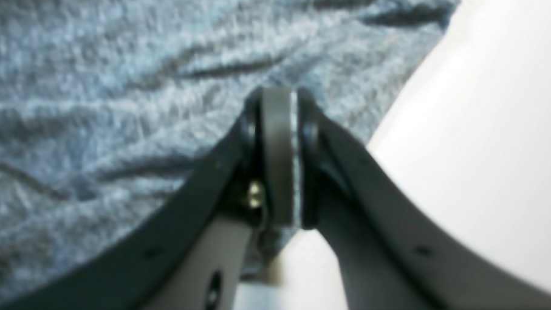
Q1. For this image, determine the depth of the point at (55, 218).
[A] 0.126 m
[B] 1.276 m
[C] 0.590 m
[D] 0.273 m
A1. A

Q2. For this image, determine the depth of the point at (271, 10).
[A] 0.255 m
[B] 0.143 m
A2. B

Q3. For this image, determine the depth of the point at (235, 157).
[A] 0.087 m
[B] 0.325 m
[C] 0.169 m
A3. A

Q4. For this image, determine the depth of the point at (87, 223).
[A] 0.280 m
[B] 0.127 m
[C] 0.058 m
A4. B

